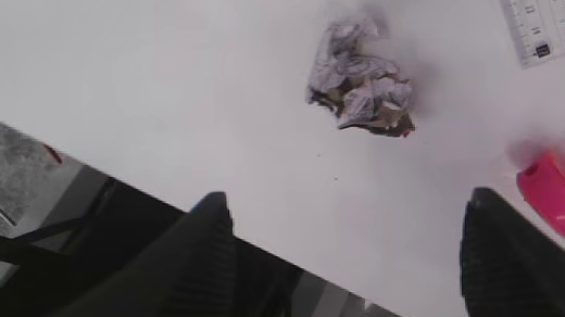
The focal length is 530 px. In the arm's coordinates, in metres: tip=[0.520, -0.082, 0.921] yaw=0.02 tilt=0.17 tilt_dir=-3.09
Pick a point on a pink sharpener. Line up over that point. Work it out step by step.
Pink sharpener: pixel (559, 190)
Spot straight below the gripper: (388, 31)
Error right in the image ≈ 0.073 m
Error up in the image ≈ -0.052 m
Image right, in the arm's axes = (cos(yaw), sin(yaw)) = (cos(0.02), sin(0.02)) = (1.000, 0.020)
Image up, in the arm's axes = (-sin(yaw), cos(yaw)) = (-0.020, 1.000)
Move = error right × image right + error up × image up = 0.073 × (1.000, 0.020) + (-0.052) × (-0.020, 1.000) = (0.074, -0.051) m
Goal = tip + move = (0.520, -0.082) + (0.074, -0.051) = (0.594, -0.133) m
Distance to move = √(0.074² + (-0.051)²) = 0.090 m
Lined up to begin with (within 0.02 m)? 0.090 ≥ 0.02, so no
